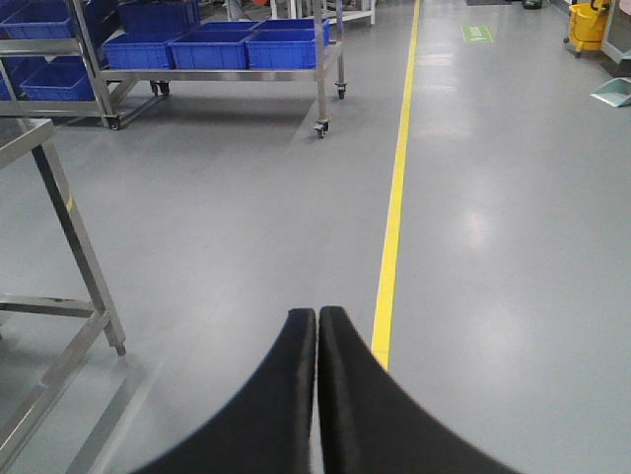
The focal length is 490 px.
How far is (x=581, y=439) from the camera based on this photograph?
47.45 inches

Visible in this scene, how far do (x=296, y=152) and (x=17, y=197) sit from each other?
1.445 metres

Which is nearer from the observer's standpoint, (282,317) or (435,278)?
(282,317)

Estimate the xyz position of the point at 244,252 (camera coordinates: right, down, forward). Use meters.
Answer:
(-0.284, 0.122, 1.956)

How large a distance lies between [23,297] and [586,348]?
171.0 cm

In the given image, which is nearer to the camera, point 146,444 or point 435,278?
point 146,444

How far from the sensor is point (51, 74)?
3.396 m

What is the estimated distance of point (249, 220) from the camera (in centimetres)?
216.4

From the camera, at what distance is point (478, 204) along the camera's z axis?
216.5 cm

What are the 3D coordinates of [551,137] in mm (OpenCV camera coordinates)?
(1310, -466, 2719)

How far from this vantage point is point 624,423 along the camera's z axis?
1235mm

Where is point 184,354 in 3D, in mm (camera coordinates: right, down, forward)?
(-402, 409, 1517)

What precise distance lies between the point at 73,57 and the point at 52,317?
95.85 inches

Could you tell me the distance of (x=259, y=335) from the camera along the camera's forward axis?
1.563 meters

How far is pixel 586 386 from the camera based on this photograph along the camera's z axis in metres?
1.335

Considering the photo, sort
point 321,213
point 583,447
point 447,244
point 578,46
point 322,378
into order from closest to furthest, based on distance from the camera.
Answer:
point 322,378 < point 583,447 < point 447,244 < point 321,213 < point 578,46

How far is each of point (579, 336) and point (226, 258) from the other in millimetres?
1249

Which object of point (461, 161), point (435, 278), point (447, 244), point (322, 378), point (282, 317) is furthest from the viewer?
point (461, 161)

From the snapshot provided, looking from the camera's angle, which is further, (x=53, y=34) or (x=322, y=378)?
(x=53, y=34)

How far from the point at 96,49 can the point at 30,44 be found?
431mm

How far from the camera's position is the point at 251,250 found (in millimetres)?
1966

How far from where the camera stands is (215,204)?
230.2 cm

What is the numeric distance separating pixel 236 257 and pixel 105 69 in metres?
1.852
